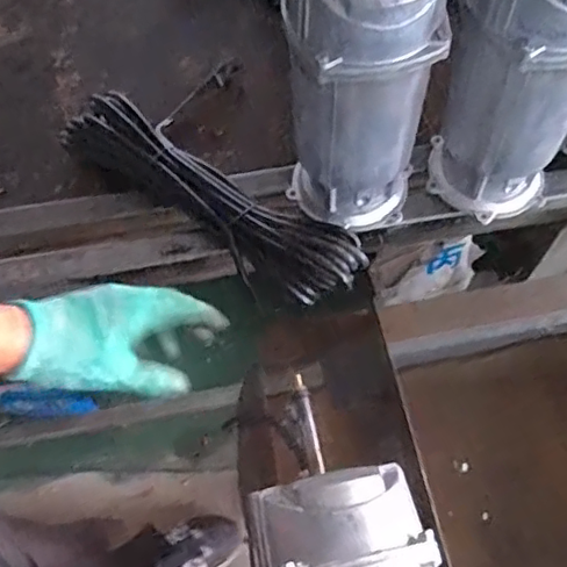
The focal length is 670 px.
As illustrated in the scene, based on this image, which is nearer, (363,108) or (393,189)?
(363,108)

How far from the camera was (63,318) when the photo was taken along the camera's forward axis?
48.5 cm

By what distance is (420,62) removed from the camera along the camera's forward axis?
525mm

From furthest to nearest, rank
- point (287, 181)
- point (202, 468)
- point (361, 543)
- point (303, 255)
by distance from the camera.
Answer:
point (202, 468) > point (287, 181) > point (303, 255) > point (361, 543)

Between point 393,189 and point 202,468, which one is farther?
point 202,468

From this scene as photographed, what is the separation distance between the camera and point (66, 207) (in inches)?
29.13

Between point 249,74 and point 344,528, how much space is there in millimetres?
566

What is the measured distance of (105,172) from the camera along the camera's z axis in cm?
73.6

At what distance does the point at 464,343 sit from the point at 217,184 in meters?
0.31

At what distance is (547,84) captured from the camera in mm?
543

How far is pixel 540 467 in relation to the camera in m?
0.73

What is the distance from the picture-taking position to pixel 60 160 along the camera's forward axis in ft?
2.50

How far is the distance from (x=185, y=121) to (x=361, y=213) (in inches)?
9.96

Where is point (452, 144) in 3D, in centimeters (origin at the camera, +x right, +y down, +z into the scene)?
(17.2, -14.1, 66.7)

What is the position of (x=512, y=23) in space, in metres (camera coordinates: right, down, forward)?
(0.181, -0.204, 0.513)

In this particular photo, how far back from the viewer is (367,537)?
0.46 meters

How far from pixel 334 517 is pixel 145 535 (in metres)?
0.17

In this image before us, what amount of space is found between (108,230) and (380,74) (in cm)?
38.0

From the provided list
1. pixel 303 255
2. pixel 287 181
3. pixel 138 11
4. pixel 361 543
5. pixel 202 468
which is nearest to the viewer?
pixel 361 543

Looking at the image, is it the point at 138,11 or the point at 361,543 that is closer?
the point at 361,543

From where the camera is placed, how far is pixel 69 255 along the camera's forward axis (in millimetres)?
715

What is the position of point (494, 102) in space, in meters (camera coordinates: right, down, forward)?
(0.188, -0.162, 0.585)

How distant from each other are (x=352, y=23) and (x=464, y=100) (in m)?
0.18
